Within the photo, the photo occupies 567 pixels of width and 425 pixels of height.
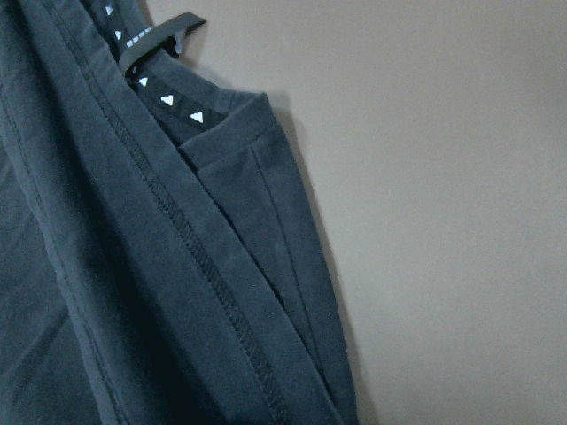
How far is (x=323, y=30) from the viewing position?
20.3 cm

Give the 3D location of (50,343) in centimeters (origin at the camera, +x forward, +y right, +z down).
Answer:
(20.8, -11.9, 6.8)

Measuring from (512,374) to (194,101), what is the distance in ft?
0.595

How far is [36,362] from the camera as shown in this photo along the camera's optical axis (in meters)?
0.206

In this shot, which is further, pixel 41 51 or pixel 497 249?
pixel 41 51

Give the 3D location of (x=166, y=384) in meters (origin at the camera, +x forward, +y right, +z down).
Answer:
(0.170, -0.049, 0.072)

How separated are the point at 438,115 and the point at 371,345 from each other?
0.319 feet

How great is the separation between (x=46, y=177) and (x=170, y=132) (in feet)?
0.235

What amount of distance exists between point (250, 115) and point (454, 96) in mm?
90

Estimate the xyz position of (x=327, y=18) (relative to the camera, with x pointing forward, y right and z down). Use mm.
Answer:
(205, 21, -97)

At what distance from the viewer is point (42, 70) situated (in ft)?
0.828

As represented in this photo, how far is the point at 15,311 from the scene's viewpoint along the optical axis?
220 mm

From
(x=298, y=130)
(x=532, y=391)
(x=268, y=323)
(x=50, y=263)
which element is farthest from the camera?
(x=50, y=263)

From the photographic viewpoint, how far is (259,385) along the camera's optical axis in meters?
0.156

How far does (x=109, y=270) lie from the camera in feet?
0.639

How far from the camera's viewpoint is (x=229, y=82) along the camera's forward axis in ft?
0.697

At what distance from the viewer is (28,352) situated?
208 millimetres

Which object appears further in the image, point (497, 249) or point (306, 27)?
point (306, 27)

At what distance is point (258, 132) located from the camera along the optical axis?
0.191 m

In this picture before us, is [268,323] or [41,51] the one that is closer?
[268,323]

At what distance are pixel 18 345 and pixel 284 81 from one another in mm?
192

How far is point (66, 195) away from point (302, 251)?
0.130 meters

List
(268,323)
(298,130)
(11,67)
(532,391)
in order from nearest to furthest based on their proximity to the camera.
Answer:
(532,391)
(268,323)
(298,130)
(11,67)
